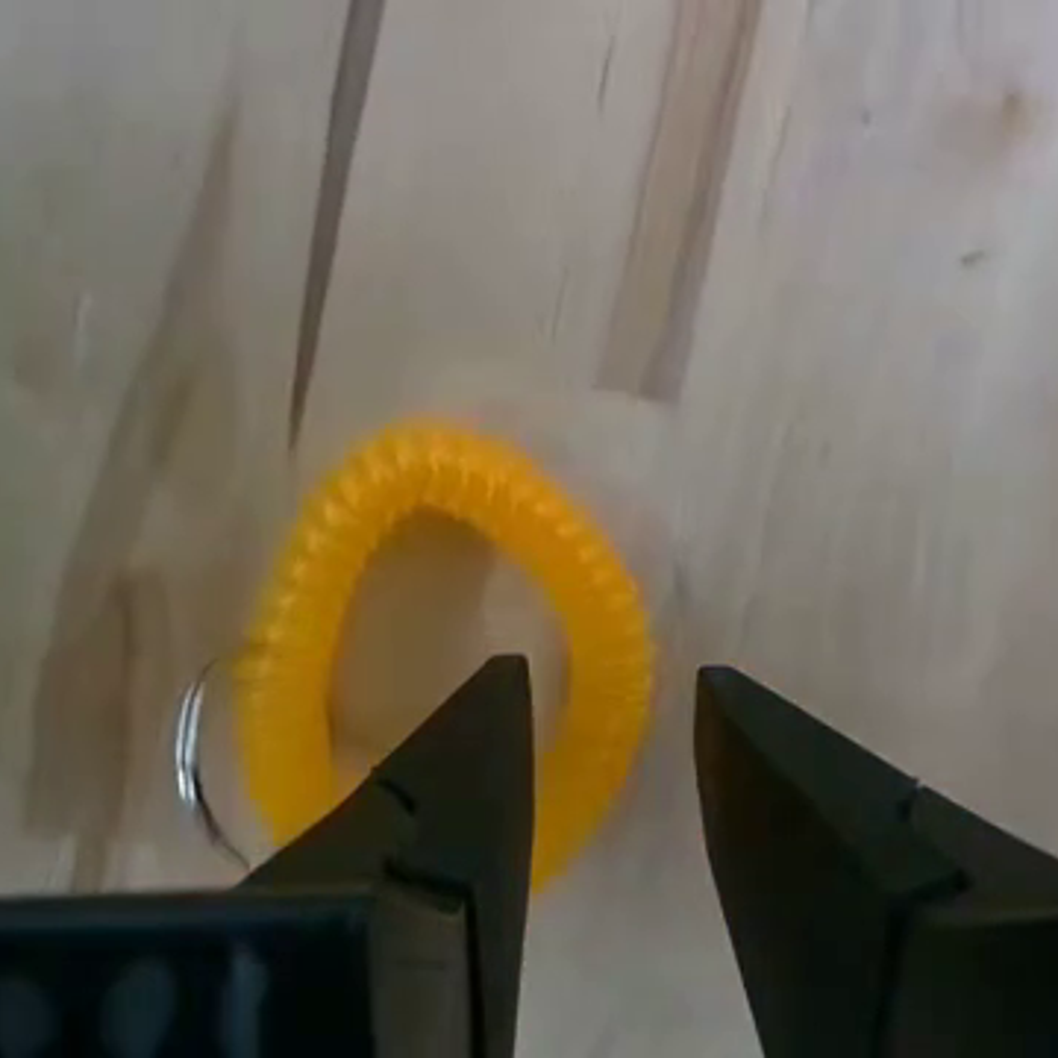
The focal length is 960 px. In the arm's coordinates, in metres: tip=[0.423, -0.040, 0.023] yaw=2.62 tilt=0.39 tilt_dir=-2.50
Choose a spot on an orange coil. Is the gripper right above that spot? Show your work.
Orange coil: at (612, 662)
Where the gripper would land: (616, 695)
Offset right in the image ~ -0.001 m
Offset up in the image ~ 0.004 m
Image right, in the arm's axes = (cos(yaw), sin(yaw)) = (cos(2.62), sin(2.62)) = (-0.867, 0.498)
Image up, in the arm's axes = (-sin(yaw), cos(yaw)) = (-0.498, -0.867)
Move = offset right * image right + offset up * image up = -0.001 * (-0.867, 0.498) + 0.004 * (-0.498, -0.867) = (-0.001, -0.004) m
Target = tip + move = (0.423, -0.040) + (-0.001, -0.004) = (0.422, -0.044) m
Length of the move = sqrt((-0.001)**2 + (-0.004)**2) = 0.004 m
Lined up (within 0.02 m)? 0.004 < 0.02, so yes
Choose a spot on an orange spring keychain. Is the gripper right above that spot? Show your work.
Orange spring keychain: at (445, 456)
Where the gripper would land: (616, 695)
Offset right in the image ~ -0.021 m
Offset up in the image ~ 0.028 m
Image right, in the arm's axes = (cos(yaw), sin(yaw)) = (cos(2.62), sin(2.62)) = (-0.867, 0.498)
Image up, in the arm's axes = (-sin(yaw), cos(yaw)) = (-0.498, -0.867)
Move = offset right * image right + offset up * image up = -0.021 * (-0.867, 0.498) + 0.028 * (-0.498, -0.867) = (0.004, -0.035) m
Target = tip + move = (0.423, -0.040) + (0.004, -0.035) = (0.427, -0.075) m
Length of the move = sqrt(0.004**2 + (-0.035)**2) = 0.035 m
Lined up (within 0.02 m)? 0.035 >= 0.02, so no
